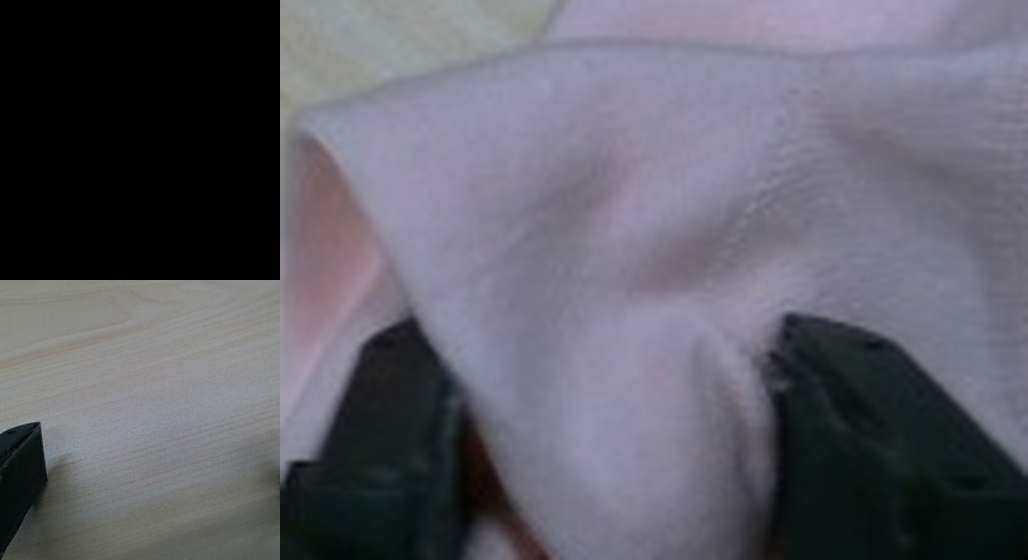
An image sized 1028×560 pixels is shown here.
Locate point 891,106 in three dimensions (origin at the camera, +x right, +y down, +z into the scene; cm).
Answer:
(1.9, -1.4, 9.3)

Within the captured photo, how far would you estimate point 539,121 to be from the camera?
0.088 metres

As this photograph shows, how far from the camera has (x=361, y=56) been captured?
0.130 metres

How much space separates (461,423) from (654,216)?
24 millimetres

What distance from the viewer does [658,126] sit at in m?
0.091

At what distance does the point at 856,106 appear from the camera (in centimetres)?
9.3

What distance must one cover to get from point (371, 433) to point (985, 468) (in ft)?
0.138

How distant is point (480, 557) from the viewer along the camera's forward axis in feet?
0.284

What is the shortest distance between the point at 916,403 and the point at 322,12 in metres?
0.089

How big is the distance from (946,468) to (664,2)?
60 millimetres

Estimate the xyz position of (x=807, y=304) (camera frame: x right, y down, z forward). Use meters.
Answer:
(0.013, 0.002, 0.096)

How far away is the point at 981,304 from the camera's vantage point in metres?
0.099

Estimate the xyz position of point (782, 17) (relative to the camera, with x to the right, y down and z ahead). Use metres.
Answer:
(0.013, -0.026, 0.113)

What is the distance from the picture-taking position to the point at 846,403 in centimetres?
8.4

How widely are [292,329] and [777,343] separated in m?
0.046

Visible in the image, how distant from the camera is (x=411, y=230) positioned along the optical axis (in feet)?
0.277

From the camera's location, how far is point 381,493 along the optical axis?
6.8 cm
